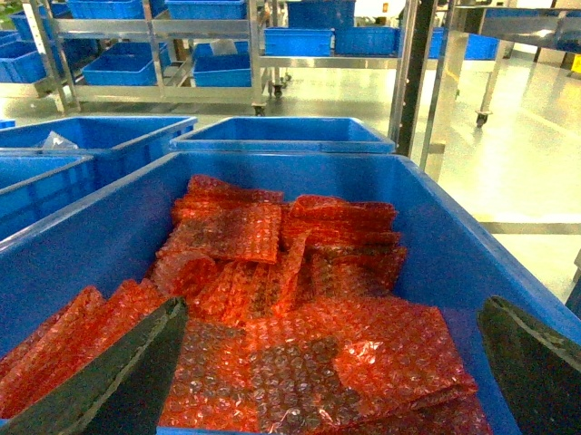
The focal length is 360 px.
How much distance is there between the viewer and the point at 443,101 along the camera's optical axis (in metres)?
0.74

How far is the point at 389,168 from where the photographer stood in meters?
0.53

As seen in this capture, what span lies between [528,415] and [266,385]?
17.8 cm

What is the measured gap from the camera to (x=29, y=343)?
24.8cm

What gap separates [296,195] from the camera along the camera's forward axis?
0.55 m

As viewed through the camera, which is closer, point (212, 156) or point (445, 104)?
point (212, 156)

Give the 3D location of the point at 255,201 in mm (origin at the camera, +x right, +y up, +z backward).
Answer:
(-57, 34, -513)

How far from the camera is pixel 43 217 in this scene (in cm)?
43.2

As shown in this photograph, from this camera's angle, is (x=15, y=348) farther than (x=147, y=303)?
No

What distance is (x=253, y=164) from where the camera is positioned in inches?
21.17

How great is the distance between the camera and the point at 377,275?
0.45 meters

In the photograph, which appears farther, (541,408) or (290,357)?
(290,357)

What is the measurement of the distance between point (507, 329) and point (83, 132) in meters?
1.12

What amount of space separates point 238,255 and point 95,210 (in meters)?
0.14

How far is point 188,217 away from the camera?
1.564 ft

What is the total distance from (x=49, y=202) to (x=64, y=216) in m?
0.19

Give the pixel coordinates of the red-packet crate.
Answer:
(508, 273)

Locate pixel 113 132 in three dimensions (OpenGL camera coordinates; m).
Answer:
(-0.490, 0.251, -0.977)
